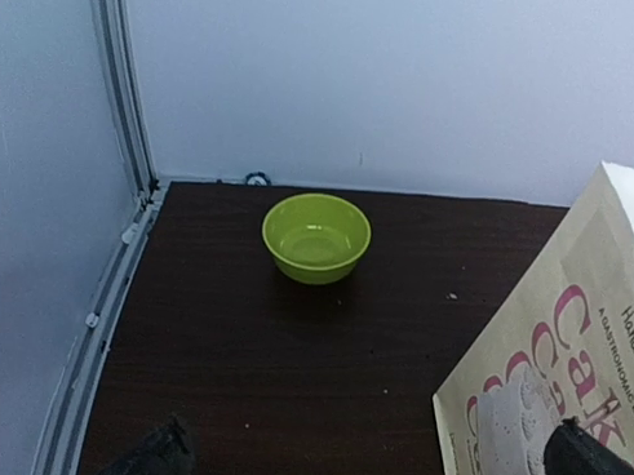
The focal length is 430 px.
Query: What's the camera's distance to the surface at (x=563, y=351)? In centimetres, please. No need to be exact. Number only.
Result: 19
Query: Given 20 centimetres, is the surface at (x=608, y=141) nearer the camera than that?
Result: No.
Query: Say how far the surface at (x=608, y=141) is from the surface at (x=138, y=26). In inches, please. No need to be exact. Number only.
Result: 26
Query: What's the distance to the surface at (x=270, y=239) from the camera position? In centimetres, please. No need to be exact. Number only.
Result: 47
